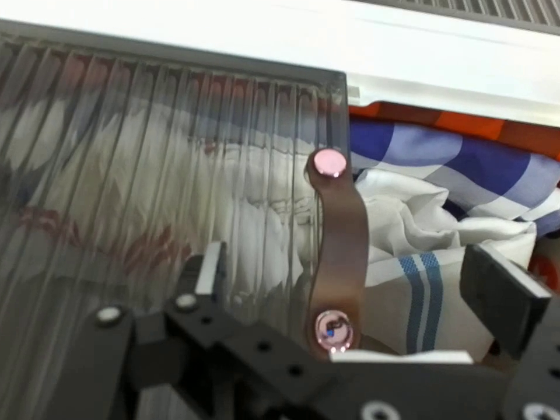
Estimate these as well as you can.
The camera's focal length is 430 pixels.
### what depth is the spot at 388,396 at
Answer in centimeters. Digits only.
7.8

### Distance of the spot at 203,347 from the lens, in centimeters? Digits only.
9.9

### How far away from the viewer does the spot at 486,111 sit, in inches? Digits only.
10.0

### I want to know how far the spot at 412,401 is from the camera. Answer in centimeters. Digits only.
8.4

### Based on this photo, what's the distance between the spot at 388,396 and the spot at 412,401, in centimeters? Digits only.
0.9

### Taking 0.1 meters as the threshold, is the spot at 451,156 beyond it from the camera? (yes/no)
yes

